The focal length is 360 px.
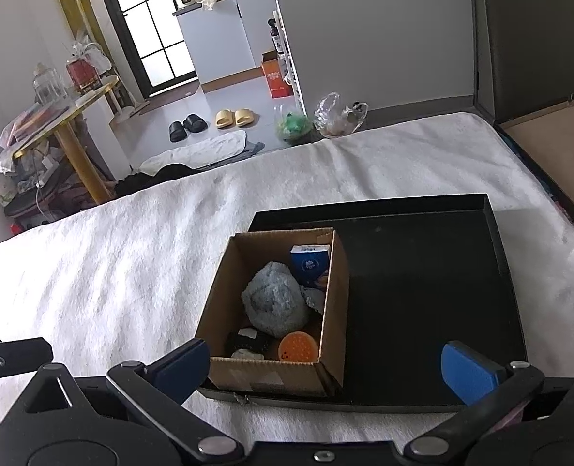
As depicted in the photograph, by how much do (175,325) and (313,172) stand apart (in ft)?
1.379

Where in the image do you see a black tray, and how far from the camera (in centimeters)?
[435,284], 47.5 centimeters

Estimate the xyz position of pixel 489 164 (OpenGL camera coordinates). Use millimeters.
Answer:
(393, 142, -623)

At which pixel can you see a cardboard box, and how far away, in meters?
[332,304], 0.406 meters

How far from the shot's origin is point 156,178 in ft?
4.762

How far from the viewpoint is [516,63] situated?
70.1cm

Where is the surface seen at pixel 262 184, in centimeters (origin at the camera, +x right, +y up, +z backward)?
(-5.5, 10.6, -78.4)

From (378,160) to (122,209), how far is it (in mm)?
650

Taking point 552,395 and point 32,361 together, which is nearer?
point 552,395

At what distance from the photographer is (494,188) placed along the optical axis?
57.4 centimetres

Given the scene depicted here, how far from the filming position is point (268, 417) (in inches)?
16.06

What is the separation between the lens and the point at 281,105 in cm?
216.2

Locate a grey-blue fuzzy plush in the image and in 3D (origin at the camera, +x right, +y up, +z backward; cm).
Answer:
(274, 296), at (-1.6, -7.9, -44.5)

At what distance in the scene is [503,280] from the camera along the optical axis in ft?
1.448

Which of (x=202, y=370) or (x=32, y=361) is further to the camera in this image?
(x=32, y=361)

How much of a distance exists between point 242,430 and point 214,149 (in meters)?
1.728

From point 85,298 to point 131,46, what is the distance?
3.083 metres

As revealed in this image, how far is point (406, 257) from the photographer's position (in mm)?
526

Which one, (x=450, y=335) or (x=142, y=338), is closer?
(x=450, y=335)

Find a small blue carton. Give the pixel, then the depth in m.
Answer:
(309, 263), 0.481 m

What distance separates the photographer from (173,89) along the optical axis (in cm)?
317.7
